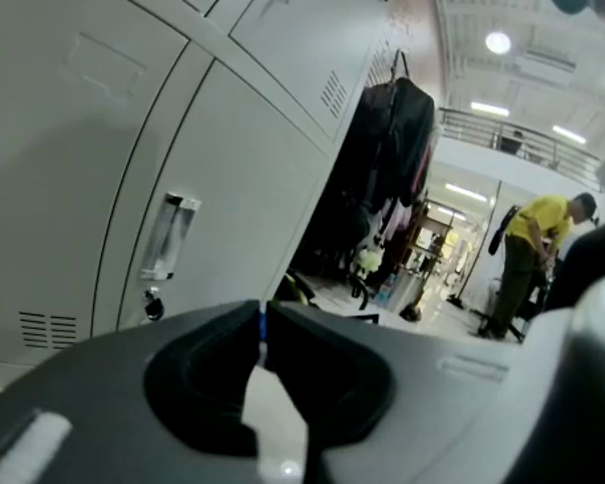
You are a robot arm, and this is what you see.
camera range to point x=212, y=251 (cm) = 25
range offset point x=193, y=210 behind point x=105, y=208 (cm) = 7
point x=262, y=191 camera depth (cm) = 27
